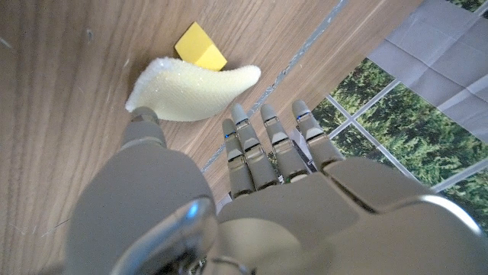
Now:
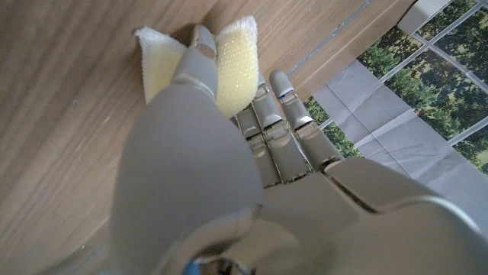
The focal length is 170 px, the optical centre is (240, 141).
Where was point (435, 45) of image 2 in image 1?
out of view
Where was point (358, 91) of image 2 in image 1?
[438, 36]
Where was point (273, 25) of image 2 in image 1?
out of view
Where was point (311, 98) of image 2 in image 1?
[365, 60]
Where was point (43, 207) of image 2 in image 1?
[92, 168]
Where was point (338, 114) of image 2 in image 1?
[408, 73]
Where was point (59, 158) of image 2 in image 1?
[91, 108]
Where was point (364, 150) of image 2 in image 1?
[455, 114]
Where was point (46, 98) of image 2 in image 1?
[56, 19]
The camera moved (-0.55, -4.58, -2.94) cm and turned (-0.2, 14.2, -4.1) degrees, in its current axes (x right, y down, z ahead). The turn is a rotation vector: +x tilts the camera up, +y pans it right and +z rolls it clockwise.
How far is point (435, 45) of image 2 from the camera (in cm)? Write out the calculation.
Same point in image 1: out of view, so can't triangulate
Depth by eye ~ 42.4 cm
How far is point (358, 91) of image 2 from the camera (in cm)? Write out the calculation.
Same point in image 1: (438, 36)
Lens distortion: small, but non-square pixels can throw off triangulation
Depth by eye ~ 47.2 cm
